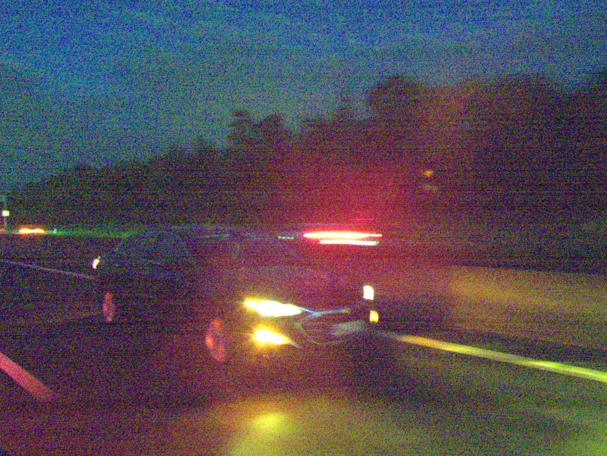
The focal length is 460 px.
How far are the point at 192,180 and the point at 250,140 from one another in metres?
8.96

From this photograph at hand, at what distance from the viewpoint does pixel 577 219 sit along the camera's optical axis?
82.8 feet

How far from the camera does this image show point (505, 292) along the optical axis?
20.0ft

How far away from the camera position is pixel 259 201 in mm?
45538

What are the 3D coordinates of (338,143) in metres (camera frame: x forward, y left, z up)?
(38.32, -2.98, 6.92)

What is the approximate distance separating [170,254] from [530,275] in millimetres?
5690

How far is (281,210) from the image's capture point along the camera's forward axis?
44437 mm

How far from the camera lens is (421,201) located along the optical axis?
3504 centimetres

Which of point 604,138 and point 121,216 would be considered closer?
point 604,138

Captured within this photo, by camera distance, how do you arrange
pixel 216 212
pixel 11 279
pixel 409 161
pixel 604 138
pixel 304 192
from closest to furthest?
pixel 11 279, pixel 604 138, pixel 409 161, pixel 304 192, pixel 216 212

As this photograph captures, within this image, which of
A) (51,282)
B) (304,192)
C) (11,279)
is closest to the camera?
(51,282)

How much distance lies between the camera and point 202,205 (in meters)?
54.9

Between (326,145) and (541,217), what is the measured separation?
22156 millimetres

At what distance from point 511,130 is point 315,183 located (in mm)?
19713

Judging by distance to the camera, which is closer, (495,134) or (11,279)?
(11,279)

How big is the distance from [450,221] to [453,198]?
1.55 meters

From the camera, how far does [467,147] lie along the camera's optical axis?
28.8 meters

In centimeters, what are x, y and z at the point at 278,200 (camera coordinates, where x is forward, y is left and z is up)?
(4411, 234, 254)

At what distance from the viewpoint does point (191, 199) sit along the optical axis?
57341 millimetres

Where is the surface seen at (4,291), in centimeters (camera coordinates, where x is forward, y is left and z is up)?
(1173, 700, -143)

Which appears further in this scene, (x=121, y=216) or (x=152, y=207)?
(x=121, y=216)

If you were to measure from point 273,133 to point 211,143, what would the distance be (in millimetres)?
15491

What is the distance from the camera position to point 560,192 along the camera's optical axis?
84.2 ft
